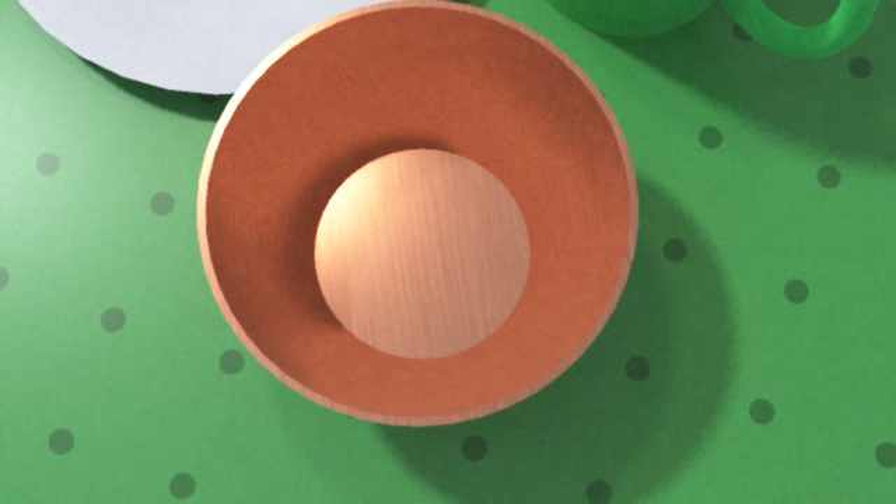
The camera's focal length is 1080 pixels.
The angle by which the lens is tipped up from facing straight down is 13°.
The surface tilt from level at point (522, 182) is 67°.
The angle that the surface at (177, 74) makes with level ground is 15°.
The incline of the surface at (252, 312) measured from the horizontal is 71°.
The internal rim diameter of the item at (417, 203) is 5 in.
